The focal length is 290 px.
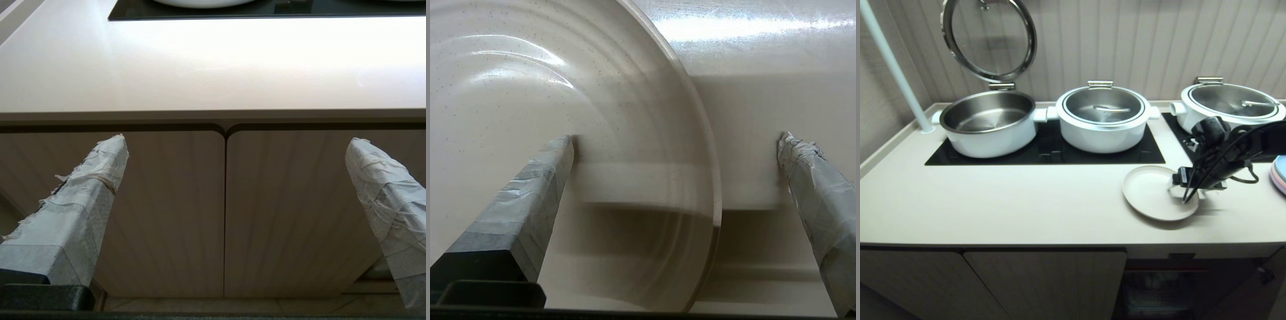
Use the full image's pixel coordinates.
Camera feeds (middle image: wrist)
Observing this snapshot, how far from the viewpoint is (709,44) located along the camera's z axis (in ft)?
0.43

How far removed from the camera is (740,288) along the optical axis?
154 millimetres

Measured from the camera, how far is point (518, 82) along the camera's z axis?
0.15 m

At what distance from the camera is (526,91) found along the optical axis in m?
0.15

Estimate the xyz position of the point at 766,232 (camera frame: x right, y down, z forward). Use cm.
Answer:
(6.4, 3.8, 14.6)

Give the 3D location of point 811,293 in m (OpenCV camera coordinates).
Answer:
(0.090, 0.071, 0.147)

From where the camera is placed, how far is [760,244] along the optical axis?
0.15m

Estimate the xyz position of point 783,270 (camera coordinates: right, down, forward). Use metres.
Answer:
(0.075, 0.059, 0.149)

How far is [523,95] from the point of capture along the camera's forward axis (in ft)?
0.50

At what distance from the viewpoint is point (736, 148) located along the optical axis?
0.14 m

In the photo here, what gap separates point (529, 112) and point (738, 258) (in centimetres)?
13.5

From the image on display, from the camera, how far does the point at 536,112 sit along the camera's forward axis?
153 millimetres

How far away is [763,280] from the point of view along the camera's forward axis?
152mm
